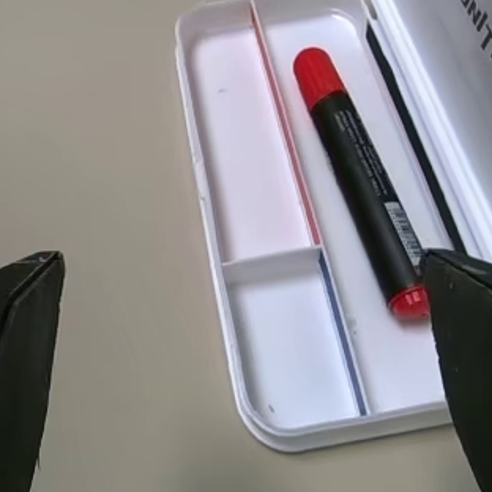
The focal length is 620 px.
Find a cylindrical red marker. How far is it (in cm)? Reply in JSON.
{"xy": [388, 238], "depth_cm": 21.4}
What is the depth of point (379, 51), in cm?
26.4
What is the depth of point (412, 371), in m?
0.202
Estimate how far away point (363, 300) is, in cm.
21.7
